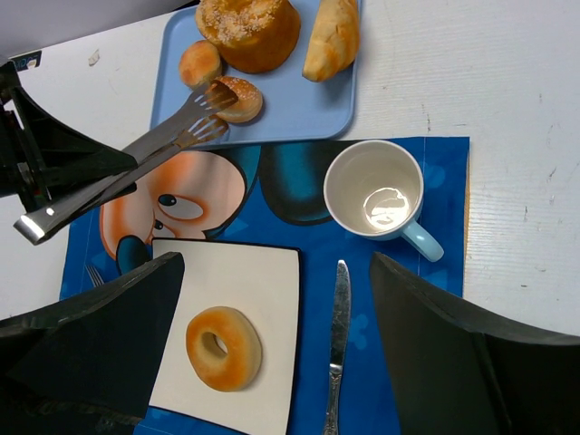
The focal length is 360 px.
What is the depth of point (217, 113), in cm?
43.9
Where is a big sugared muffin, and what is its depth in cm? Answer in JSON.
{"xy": [249, 27], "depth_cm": 39.8}
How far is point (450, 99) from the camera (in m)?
0.381
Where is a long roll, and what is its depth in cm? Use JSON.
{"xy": [331, 37], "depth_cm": 36.4}
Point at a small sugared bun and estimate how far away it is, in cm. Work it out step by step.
Position in the image: (240, 99)
Opposite edges: (239, 123), (240, 79)
Span in pixels = √((240 − 239)² + (123 − 79)²) = 44 px
Physical span ≈ 5.4 cm
Distance from the camera = focal length × physical span ÷ span in pixels = 360 × 5.4 ÷ 44 = 44.2 cm
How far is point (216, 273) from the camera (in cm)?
44.3
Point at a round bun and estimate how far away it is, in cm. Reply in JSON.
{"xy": [200, 63], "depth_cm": 47.6}
